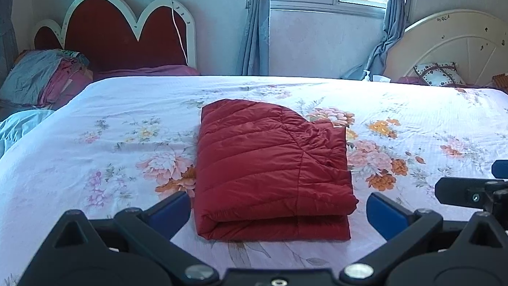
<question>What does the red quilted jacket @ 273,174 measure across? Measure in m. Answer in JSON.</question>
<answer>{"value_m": 0.229}</answer>
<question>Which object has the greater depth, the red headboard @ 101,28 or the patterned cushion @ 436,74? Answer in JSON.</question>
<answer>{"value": "patterned cushion"}</answer>
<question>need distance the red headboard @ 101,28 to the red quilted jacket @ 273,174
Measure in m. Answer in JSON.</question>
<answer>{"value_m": 1.577}</answer>
